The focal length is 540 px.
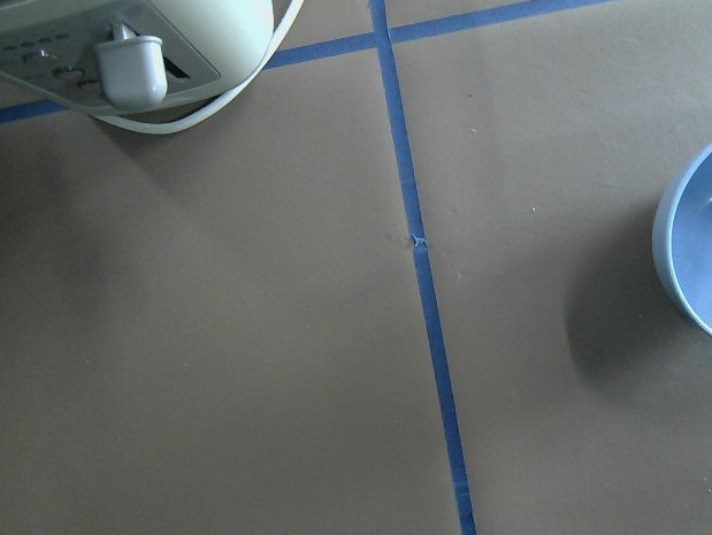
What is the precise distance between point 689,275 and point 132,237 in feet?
1.199

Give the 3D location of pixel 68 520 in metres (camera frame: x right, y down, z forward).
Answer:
(-0.201, 0.177, 0.372)

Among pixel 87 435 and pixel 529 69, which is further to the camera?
pixel 87 435

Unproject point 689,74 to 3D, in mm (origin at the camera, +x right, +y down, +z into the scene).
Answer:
(213, -123, 341)

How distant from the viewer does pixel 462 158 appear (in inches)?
13.75

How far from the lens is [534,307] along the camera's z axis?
1.153 feet

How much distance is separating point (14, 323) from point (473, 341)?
313mm

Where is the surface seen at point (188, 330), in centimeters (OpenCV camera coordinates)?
(-11.4, 4.3, 36.2)

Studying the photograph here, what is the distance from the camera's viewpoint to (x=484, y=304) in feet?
1.158

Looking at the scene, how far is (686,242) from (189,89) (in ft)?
1.052

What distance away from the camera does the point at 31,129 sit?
36.0 cm

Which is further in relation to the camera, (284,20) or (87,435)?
(87,435)

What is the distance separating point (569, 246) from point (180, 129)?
0.266 m

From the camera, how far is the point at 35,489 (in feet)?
1.219

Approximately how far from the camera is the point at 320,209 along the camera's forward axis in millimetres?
355

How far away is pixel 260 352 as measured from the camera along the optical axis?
0.361m

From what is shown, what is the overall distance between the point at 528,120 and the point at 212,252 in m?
0.225

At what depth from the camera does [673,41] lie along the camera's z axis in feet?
1.116

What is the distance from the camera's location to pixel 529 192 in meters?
0.348

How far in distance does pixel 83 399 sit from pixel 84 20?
259 millimetres

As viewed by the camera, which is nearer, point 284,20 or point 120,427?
point 284,20
